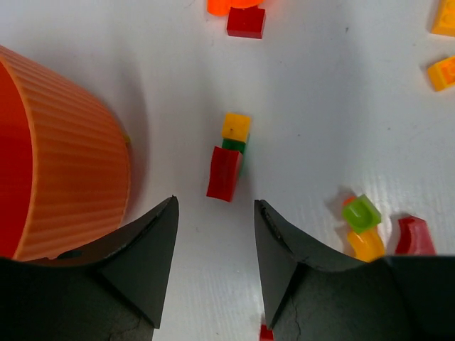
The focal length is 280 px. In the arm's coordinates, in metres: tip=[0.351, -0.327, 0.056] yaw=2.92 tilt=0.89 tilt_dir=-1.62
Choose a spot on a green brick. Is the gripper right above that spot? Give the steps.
Green brick: at (360, 213)
Going straight down, the gripper lands at: (226, 199)
Offset right in the image ≈ 0.079 m
Offset up in the image ≈ -0.006 m
Image right, in the arm's axes = (cos(yaw), sin(yaw)) = (cos(2.92), sin(2.92)) = (-0.976, 0.220)
Image up, in the arm's axes = (-sin(yaw), cos(yaw)) = (-0.220, -0.976)
Move = offset right × image right + offset up × image up = 0.079 × (-0.976, 0.220) + (-0.006) × (-0.220, -0.976) = (-0.076, 0.023) m
New position = tip + move = (0.351, -0.327) + (-0.076, 0.023) = (0.275, -0.304) m
Distance to move = √((-0.076)² + 0.023²) = 0.079 m
Lined up (within 0.02 m)? 0.079 ≥ 0.02, so no
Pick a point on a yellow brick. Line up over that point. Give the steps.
Yellow brick: at (236, 127)
Going straight down, the gripper lands at: (226, 199)
Offset right in the image ≈ 0.005 m
Offset up in the image ≈ 0.045 m
Image right, in the arm's axes = (cos(yaw), sin(yaw)) = (cos(2.92), sin(2.92)) = (-0.976, 0.220)
Image up, in the arm's axes = (-sin(yaw), cos(yaw)) = (-0.220, -0.976)
Move = offset right × image right + offset up × image up = 0.005 × (-0.976, 0.220) + 0.045 × (-0.220, -0.976) = (-0.015, -0.043) m
New position = tip + move = (0.351, -0.327) + (-0.015, -0.043) = (0.336, -0.370) m
Distance to move = √((-0.015)² + (-0.043)²) = 0.046 m
Lined up already (within 0.02 m)? 0.046 ≥ 0.02, so no
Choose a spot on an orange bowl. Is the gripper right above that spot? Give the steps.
Orange bowl: at (65, 167)
Going straight down, the gripper lands at: (226, 199)
Offset right in the image ≈ -0.063 m
Offset up in the image ≈ 0.020 m
Image right, in the arm's axes = (cos(yaw), sin(yaw)) = (cos(2.92), sin(2.92)) = (-0.976, 0.220)
Image up, in the arm's axes = (-sin(yaw), cos(yaw)) = (-0.220, -0.976)
Move = offset right × image right + offset up × image up = -0.063 × (-0.976, 0.220) + 0.020 × (-0.220, -0.976) = (0.057, -0.033) m
New position = tip + move = (0.351, -0.327) + (0.057, -0.033) = (0.408, -0.360) m
Distance to move = √(0.057² + (-0.033)²) = 0.066 m
Lined up (within 0.02 m)? 0.066 ≥ 0.02, so no
